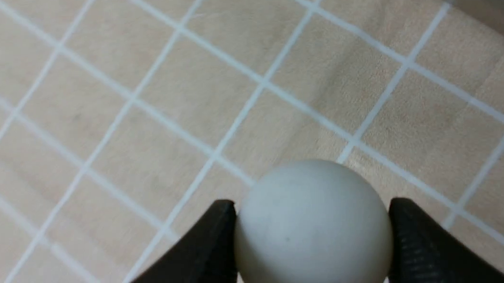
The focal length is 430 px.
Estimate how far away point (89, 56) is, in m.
0.205
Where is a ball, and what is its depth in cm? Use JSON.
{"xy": [313, 228], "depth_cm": 9.2}
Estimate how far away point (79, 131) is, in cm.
20.2
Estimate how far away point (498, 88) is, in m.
0.171
